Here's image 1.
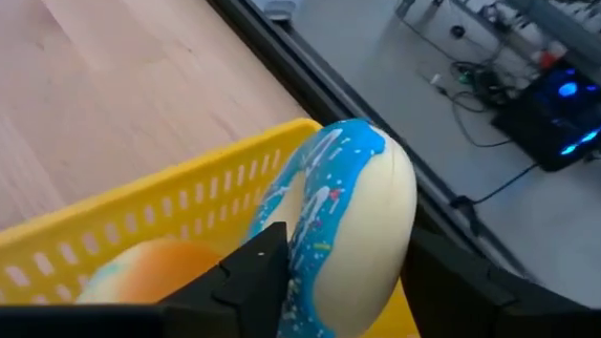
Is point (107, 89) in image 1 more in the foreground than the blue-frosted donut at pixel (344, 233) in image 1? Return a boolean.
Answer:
false
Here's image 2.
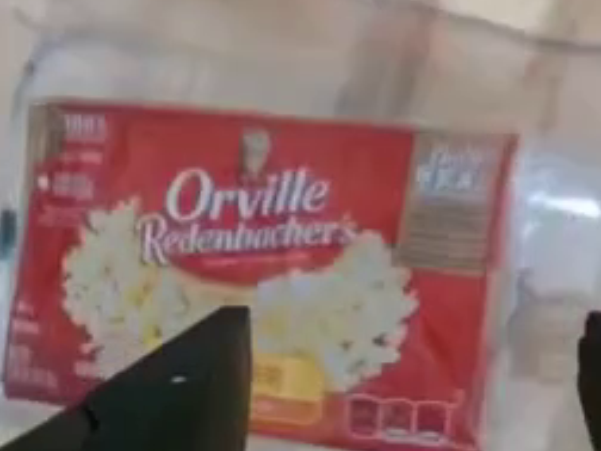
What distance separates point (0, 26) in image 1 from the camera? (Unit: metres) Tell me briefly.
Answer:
Point (0, 26) in image 1 sits about 0.207m away.
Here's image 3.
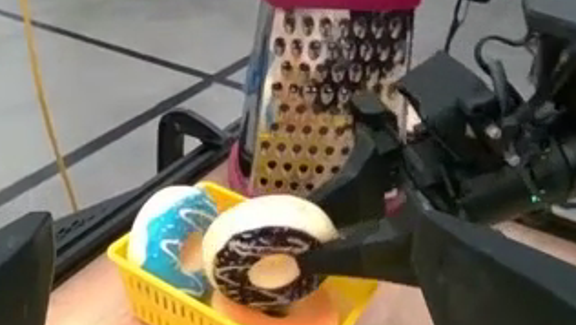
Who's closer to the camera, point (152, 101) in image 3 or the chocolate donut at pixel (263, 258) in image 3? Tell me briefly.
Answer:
The chocolate donut at pixel (263, 258) in image 3, I think.
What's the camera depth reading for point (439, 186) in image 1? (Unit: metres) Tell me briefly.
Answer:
1.521m, roughly.
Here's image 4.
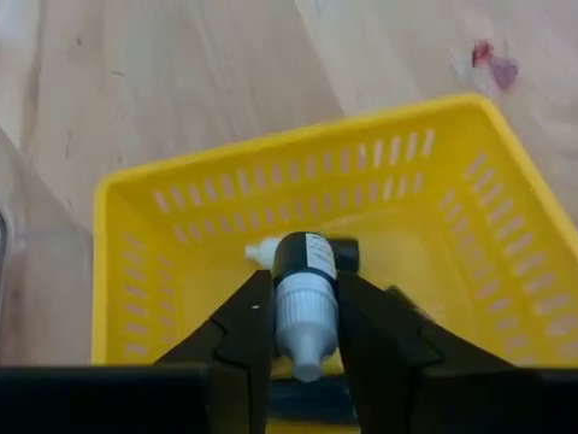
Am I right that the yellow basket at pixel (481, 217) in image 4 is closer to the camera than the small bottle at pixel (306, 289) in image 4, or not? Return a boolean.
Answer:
false
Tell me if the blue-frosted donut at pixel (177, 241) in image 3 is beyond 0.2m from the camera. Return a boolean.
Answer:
true
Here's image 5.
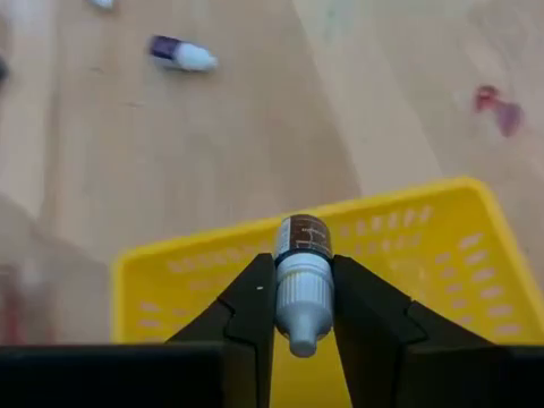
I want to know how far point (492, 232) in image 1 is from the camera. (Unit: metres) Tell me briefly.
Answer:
Maybe 1.465m.
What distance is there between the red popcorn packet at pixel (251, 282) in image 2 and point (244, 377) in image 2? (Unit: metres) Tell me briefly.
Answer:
About 0.146m.
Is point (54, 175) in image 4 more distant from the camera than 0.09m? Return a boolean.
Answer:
true
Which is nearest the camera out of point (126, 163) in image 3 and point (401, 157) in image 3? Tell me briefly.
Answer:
Point (401, 157) in image 3 sits closer.
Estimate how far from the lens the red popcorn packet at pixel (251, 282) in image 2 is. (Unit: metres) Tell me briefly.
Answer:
0.244m.
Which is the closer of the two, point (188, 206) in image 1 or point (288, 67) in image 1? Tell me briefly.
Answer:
Point (188, 206) in image 1 is closest.
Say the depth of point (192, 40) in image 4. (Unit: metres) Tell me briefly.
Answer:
Roughly 0.267m from the viewpoint.
